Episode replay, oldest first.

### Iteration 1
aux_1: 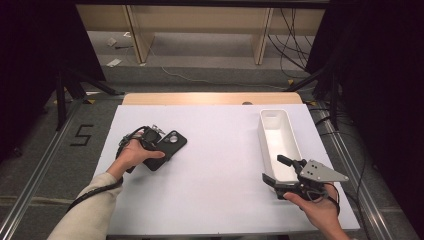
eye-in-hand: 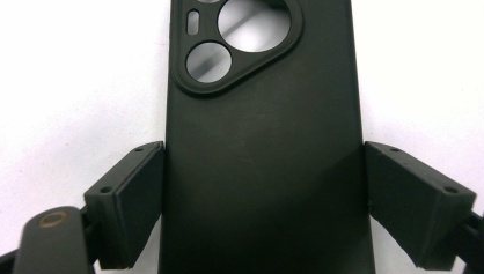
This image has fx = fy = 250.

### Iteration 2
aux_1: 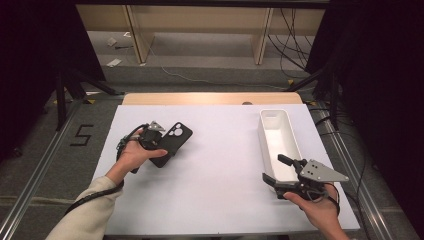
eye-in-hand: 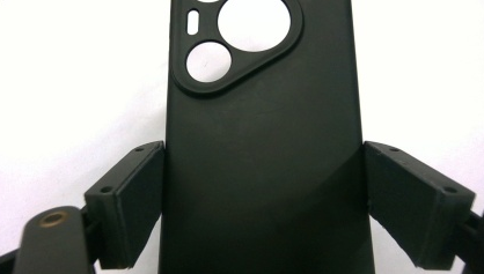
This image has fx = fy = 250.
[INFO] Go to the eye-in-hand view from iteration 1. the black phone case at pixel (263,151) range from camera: 0.086m
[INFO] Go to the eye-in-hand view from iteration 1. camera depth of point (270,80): 0.089m
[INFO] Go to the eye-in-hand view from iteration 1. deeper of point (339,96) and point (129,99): point (129,99)
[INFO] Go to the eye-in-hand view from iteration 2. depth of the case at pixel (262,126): 0.086m
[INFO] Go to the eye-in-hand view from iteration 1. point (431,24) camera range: 0.119m
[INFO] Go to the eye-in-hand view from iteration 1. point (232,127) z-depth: 0.087m
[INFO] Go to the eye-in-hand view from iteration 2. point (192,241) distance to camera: 0.081m
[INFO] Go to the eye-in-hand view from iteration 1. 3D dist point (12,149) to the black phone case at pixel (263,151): 0.105m
